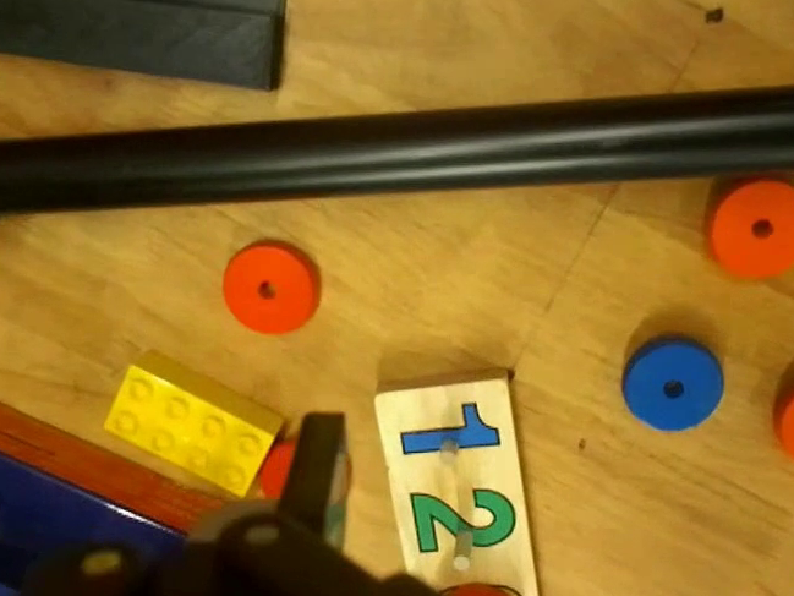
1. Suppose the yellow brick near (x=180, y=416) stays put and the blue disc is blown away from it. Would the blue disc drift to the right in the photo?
Yes.
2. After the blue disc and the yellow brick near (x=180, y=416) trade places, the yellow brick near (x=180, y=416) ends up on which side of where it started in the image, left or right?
Right.
